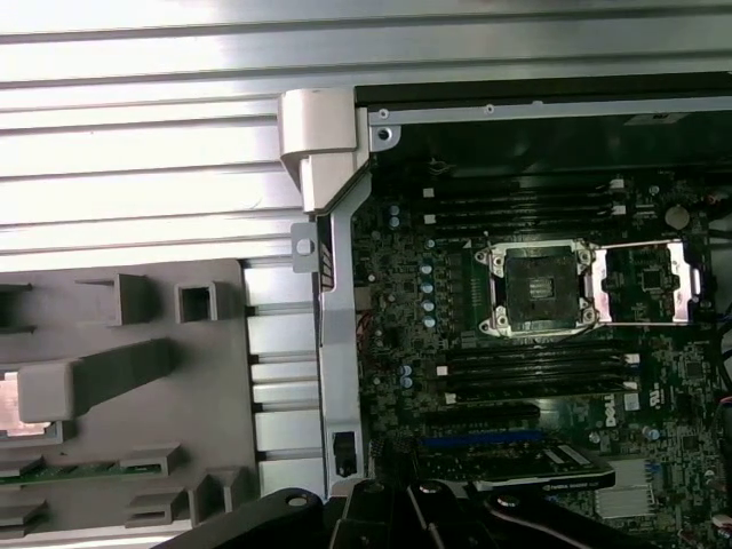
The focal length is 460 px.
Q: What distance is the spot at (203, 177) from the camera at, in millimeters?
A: 375 millimeters
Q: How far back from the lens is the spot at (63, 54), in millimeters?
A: 376 millimeters
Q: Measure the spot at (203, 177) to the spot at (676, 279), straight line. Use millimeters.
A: 369 millimeters
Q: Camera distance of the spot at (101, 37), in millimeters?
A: 376 millimeters
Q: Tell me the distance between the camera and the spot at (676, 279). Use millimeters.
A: 317 millimeters
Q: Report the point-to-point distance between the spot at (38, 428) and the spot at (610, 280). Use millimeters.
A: 464 millimeters
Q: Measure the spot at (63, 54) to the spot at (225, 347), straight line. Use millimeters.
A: 281 millimeters
